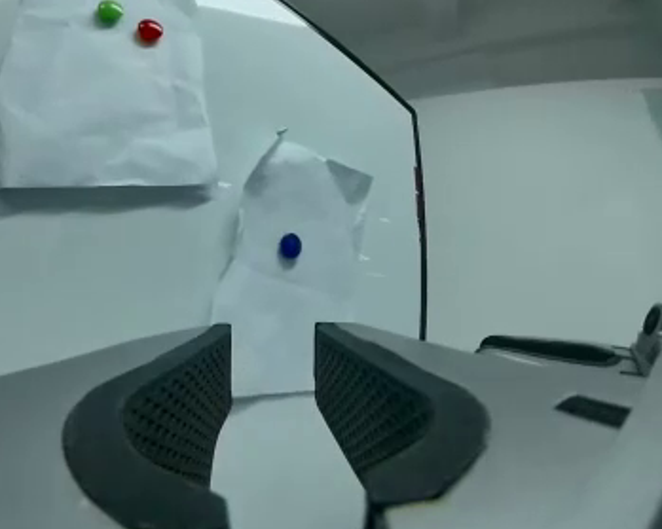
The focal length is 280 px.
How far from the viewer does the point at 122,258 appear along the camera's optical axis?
0.664 feet

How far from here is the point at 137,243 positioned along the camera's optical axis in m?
0.212

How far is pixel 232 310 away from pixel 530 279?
1445 mm

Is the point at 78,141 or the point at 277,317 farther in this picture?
the point at 277,317

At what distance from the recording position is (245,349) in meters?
0.289

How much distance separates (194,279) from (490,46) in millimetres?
2378

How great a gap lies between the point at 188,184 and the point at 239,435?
0.262m

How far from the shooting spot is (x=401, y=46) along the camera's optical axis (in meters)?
1.813

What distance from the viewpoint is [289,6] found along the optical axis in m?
0.363

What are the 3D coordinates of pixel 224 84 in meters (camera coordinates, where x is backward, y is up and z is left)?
(-0.273, 0.209, 0.121)

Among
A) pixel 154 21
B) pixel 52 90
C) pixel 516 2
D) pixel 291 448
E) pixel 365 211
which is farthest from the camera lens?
pixel 516 2

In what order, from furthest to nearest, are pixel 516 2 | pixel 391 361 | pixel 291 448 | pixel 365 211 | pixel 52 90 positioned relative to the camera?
pixel 516 2
pixel 365 211
pixel 291 448
pixel 52 90
pixel 391 361

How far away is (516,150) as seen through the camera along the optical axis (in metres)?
1.394

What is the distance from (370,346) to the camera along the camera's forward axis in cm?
10.3

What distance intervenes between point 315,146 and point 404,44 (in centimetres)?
216.2

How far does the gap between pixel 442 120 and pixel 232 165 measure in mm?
1698

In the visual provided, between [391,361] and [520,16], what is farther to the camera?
[520,16]

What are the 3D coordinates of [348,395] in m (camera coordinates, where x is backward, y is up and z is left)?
(-0.105, -0.047, -0.007)

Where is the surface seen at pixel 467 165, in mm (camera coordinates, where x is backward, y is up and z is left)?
(-1480, 502, -768)

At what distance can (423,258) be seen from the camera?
0.588 metres

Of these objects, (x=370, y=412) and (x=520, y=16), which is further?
(x=520, y=16)

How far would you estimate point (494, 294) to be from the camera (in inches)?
52.87

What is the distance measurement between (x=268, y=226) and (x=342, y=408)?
0.782 feet
